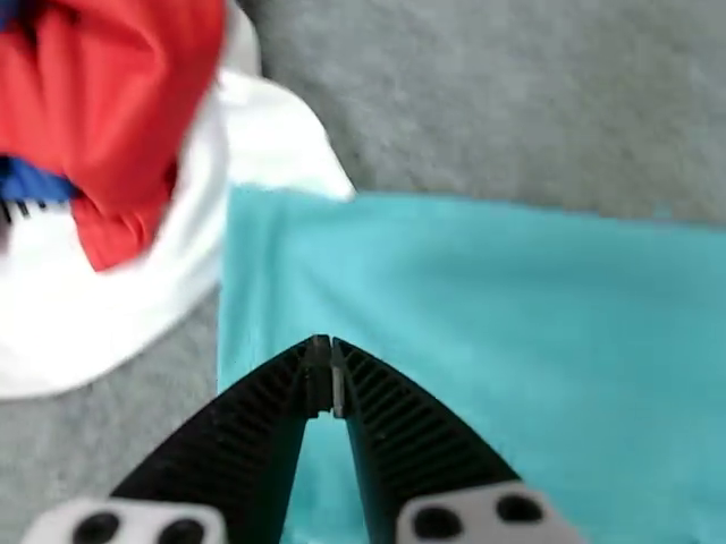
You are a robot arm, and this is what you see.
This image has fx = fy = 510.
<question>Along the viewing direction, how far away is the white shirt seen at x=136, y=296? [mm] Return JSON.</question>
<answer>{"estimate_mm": 187}</answer>
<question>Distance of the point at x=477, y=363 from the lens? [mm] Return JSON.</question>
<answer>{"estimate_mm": 202}</answer>
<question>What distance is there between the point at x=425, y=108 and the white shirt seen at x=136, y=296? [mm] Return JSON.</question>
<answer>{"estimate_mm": 125}</answer>
